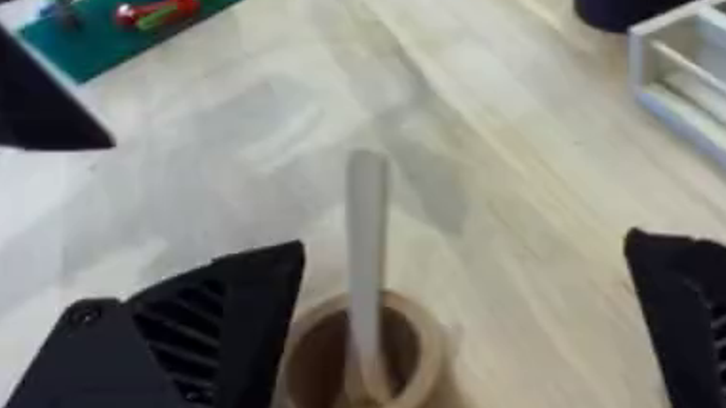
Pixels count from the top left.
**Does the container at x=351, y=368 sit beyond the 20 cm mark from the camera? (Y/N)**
Y.

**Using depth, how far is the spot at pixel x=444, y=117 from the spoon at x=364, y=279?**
19.4 cm.

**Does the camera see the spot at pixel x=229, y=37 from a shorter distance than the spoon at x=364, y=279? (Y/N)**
N.

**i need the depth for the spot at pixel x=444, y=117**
40.3 cm.

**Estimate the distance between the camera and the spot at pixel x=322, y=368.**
23.9 cm.

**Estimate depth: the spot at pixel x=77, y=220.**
42.4 cm.

